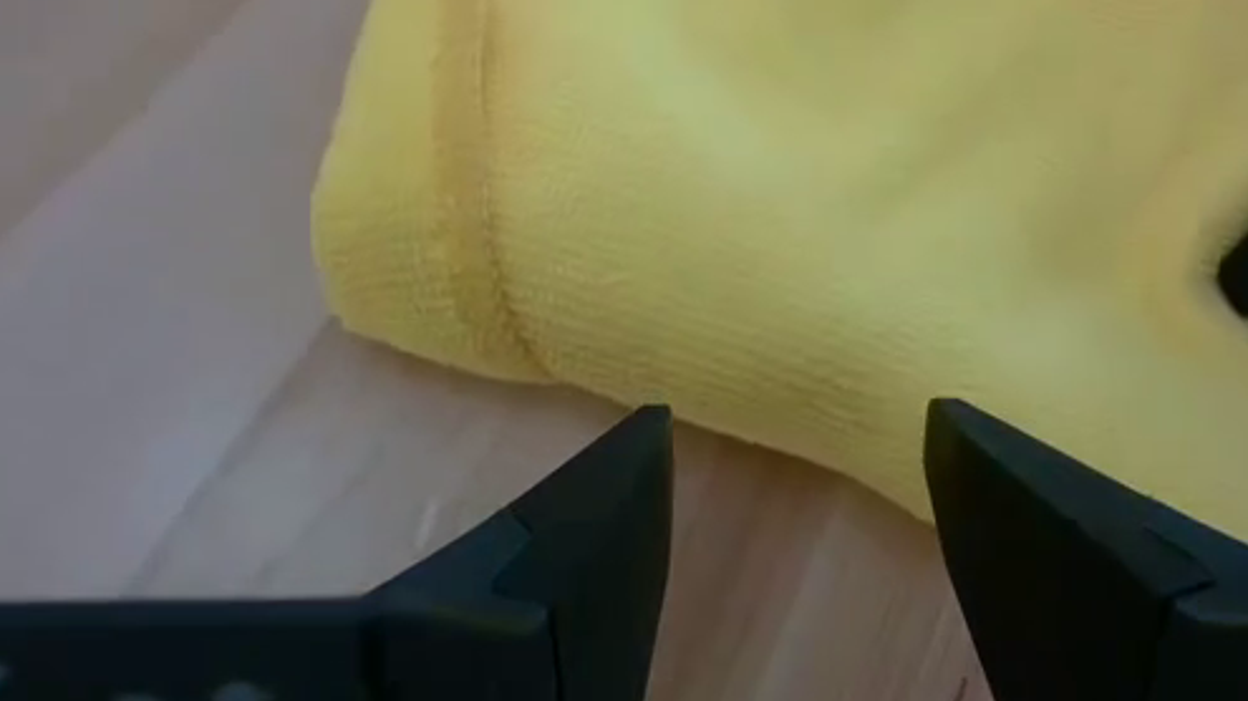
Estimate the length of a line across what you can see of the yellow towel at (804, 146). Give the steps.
Physical size ≈ 15.1 cm
Edge pixels: (360, 52), (1233, 238)
Size in pixels = √((1233 − 360)² + (238 − 52)²) = 893 px
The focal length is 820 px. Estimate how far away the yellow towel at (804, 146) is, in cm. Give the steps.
Depth = focal length × physical size ÷ size in pixels = 820 × 15.1 ÷ 893 = 13.9 cm
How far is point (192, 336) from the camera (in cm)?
12.1
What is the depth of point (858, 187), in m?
0.133
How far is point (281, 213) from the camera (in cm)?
13.0
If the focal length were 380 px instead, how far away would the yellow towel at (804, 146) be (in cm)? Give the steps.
Depth = focal length × physical size ÷ size in pixels = 380 × 15.1 ÷ 893 = 6.4 cm
